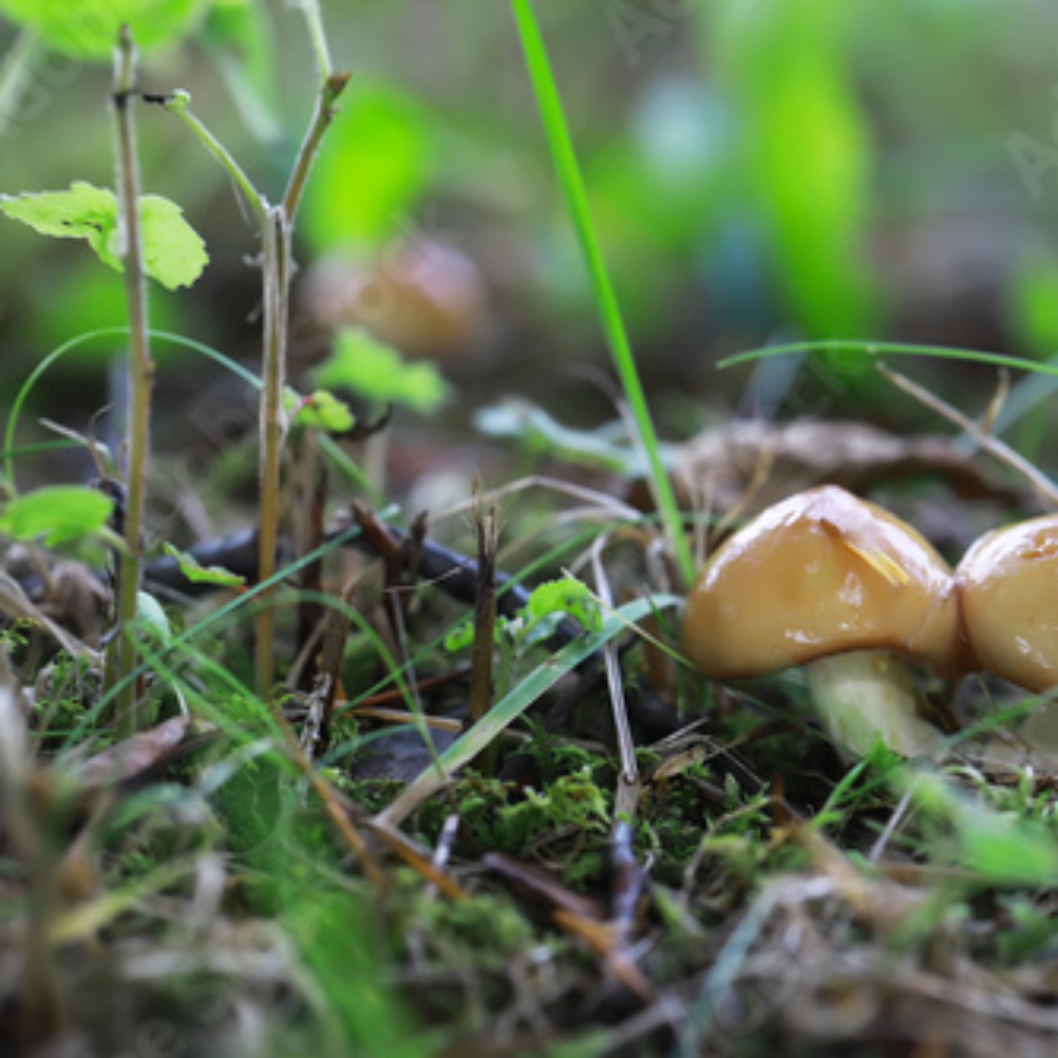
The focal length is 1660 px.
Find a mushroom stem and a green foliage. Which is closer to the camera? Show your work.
Mushroom stem: at (869, 701), depth ≈ 25.8 cm
Green foliage: at (102, 229), depth ≈ 21.7 cm
Compare the depths: 21.7 < 25.8
Answer: green foliage
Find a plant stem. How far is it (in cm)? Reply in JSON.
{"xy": [137, 388], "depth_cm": 20.5}
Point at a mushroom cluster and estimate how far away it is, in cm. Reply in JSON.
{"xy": [967, 619], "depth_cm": 24.9}
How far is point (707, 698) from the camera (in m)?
0.270
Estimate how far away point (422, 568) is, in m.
0.269
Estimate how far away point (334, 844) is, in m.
0.208
